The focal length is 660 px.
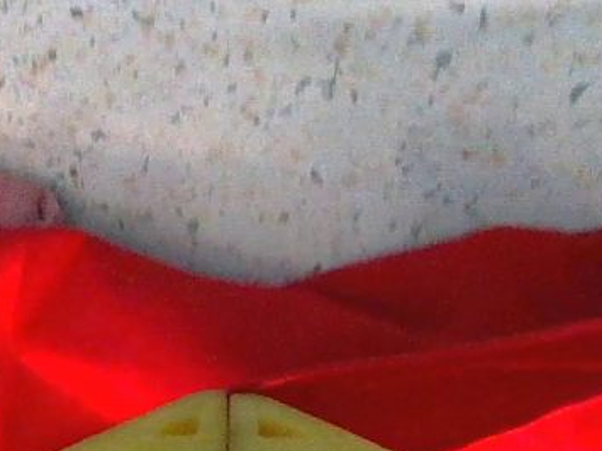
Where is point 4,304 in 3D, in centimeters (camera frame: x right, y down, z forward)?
(-6.6, 1.8, 14.1)

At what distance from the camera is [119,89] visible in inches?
6.55

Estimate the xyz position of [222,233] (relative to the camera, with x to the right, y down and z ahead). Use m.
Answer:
(-0.020, 0.002, 0.164)

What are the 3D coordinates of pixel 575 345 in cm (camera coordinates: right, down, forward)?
(4.8, 2.1, 12.5)

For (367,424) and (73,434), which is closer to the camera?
(367,424)

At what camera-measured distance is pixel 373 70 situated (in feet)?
0.502

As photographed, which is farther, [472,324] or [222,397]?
[472,324]

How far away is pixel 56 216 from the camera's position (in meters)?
0.164

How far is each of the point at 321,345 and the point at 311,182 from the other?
1.74 inches

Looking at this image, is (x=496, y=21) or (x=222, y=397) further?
(x=496, y=21)

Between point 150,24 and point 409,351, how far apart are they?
0.333 feet

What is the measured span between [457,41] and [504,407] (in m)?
0.077

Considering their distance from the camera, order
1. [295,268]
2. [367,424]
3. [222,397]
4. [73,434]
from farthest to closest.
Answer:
1. [295,268]
2. [73,434]
3. [367,424]
4. [222,397]

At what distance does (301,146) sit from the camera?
158mm

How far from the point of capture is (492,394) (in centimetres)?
12.2

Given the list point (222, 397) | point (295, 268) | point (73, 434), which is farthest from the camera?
point (295, 268)

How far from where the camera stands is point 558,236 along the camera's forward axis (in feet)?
0.464

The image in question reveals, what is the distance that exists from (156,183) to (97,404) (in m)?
0.056

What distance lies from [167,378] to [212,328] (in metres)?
0.013

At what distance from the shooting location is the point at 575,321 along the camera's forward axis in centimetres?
13.4

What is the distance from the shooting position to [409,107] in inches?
5.99

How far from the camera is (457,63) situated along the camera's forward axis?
5.87 inches

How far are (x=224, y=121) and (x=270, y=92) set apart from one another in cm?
1.3
